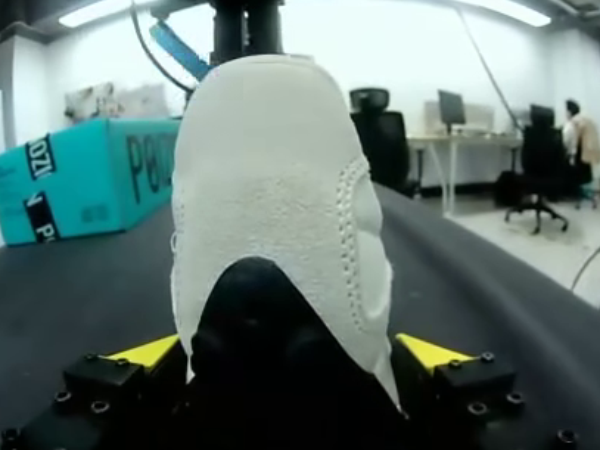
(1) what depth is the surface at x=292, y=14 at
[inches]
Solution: 105.8 in
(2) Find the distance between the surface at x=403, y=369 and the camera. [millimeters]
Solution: 94 mm
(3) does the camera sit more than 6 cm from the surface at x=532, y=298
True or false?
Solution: true
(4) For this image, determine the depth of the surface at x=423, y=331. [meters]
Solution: 0.148 m
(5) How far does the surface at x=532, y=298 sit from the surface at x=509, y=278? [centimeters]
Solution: 3.1 cm
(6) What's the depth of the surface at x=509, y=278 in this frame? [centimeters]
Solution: 18.4 cm
